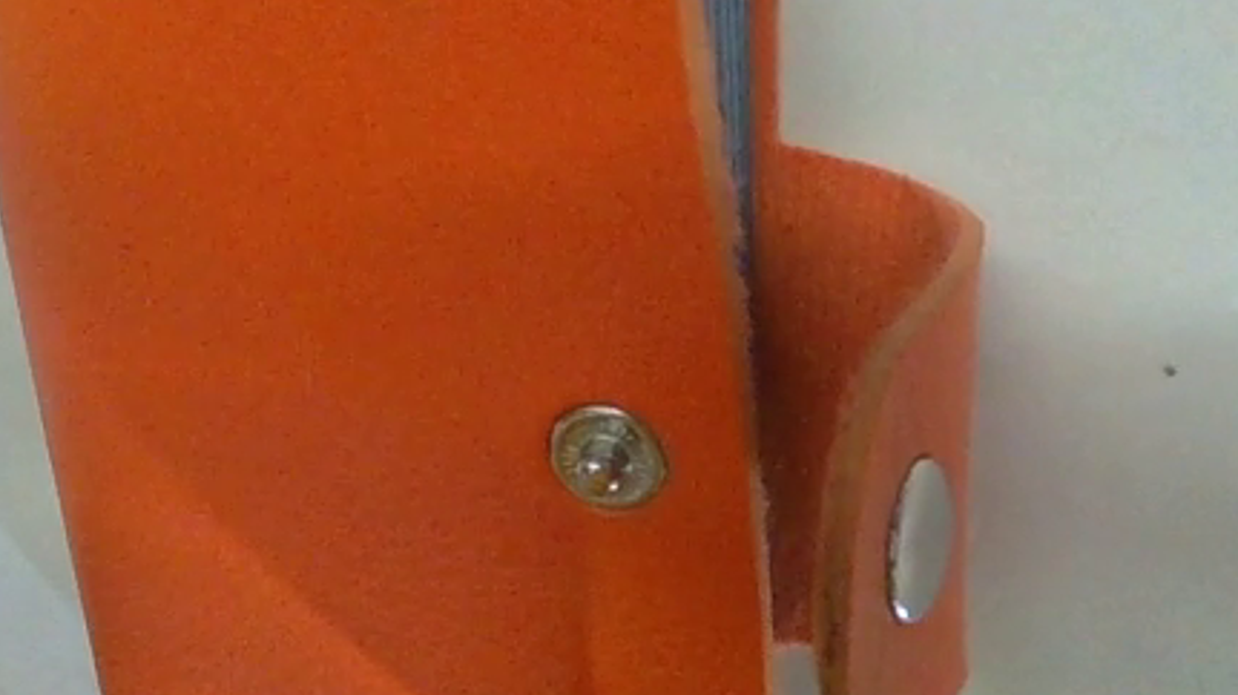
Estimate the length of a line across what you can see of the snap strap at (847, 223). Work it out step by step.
Physical size ≈ 1.5 cm
Edges: (755, 233), (969, 210)
Size in pixels = sqrt((969 - 755)^2 + (233 - 210)^2) = 215 px
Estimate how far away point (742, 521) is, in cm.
8.1
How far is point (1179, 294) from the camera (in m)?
0.078
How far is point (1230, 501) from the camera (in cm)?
8.1
